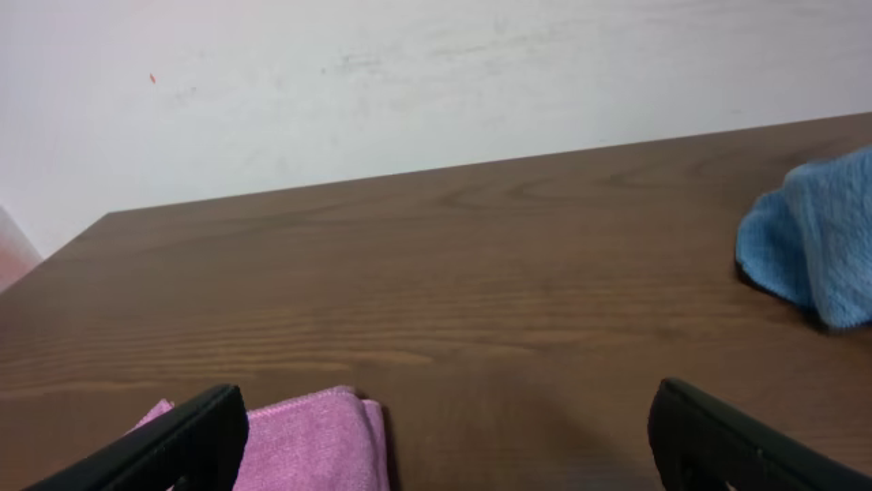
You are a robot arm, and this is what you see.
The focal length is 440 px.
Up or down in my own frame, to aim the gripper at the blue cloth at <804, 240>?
down
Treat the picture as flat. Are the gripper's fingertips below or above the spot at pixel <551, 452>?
Above
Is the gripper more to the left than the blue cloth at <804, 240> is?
Yes
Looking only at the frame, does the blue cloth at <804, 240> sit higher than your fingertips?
Yes
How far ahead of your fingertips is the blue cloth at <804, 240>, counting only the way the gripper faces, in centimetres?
20.6
